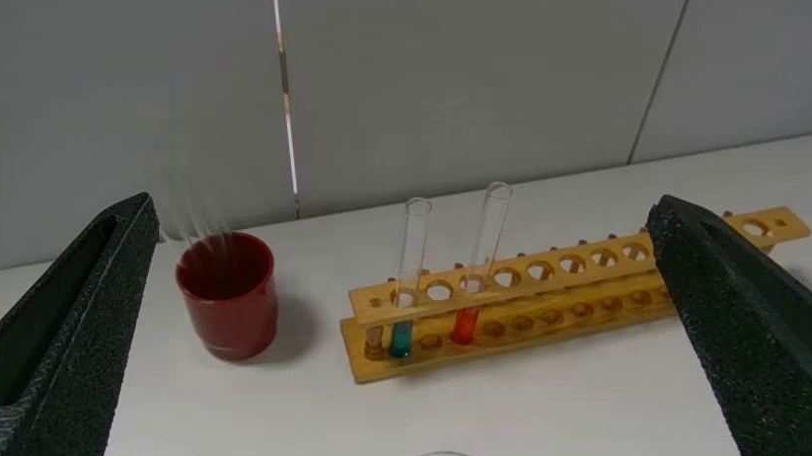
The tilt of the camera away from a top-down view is 44 degrees.
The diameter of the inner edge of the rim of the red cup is 72 millimeters.
